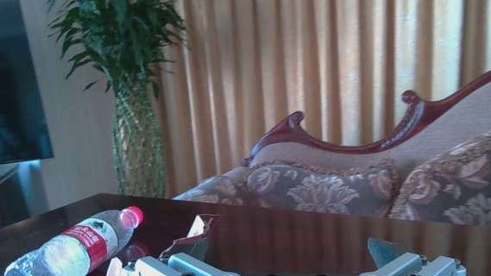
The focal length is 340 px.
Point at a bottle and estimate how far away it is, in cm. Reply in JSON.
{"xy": [70, 256], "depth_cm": 38.6}
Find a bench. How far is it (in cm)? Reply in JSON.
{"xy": [345, 242], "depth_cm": 46.9}
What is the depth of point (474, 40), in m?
1.871
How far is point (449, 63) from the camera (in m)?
1.881
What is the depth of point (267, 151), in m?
1.824
